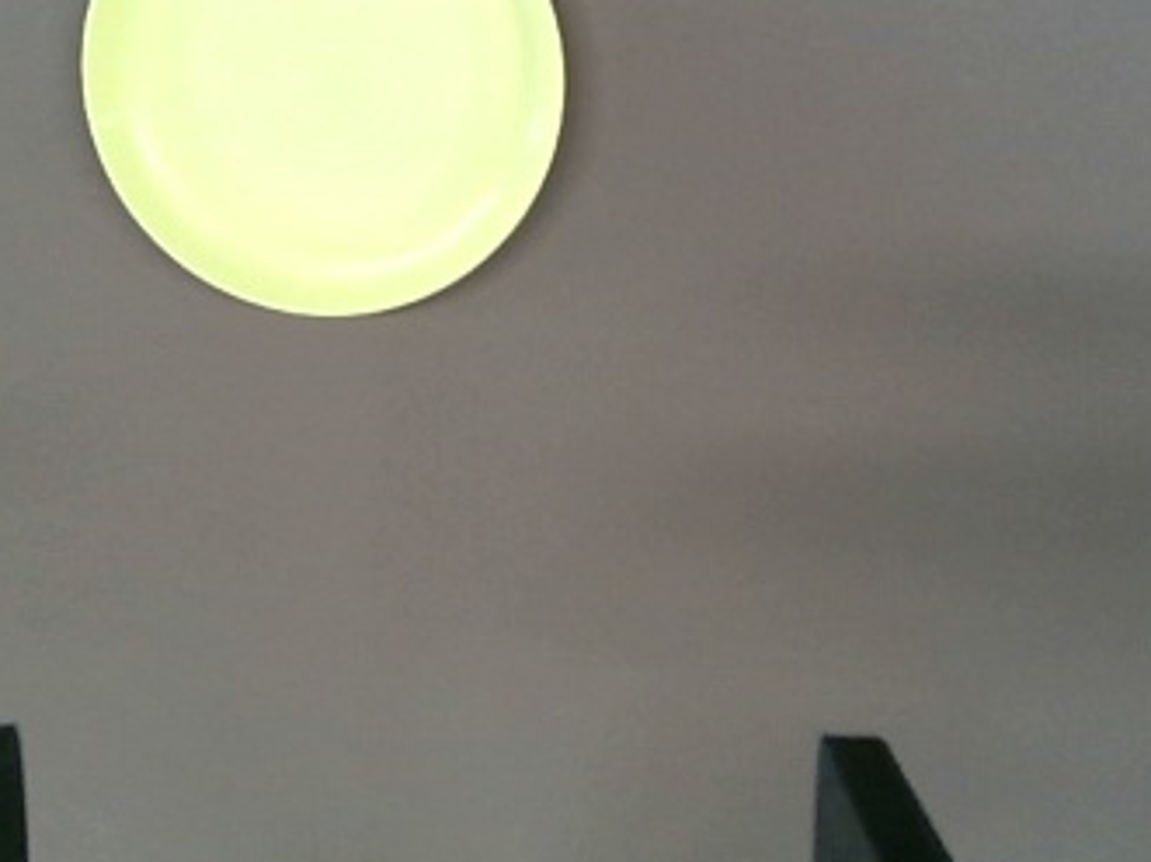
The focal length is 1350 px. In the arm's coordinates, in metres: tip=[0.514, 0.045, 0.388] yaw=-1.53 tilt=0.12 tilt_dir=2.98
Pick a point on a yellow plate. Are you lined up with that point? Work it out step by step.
Yellow plate: pixel (318, 33)
Where the gripper would land: (508, 214)
Error right in the image ≈ -0.074 m
Error up in the image ≈ 0.070 m
Image right, in the arm's axes = (cos(yaw), sin(yaw)) = (cos(-1.53), sin(-1.53)) = (0.041, -0.999)
Image up, in the arm's axes = (-sin(yaw), cos(yaw)) = (0.999, 0.041)
Move = error right · image right + error up · image up = -0.074 · (0.041, -0.999) + 0.070 · (0.999, 0.041) = (0.067, 0.077) m
Goal = tip + move = (0.514, 0.045) + (0.067, 0.077) = (0.581, 0.122) m
Distance to move = √(0.067² + 0.077²) = 0.102 m
Lined up (within 0.02 m)? 0.102 ≥ 0.02, so no
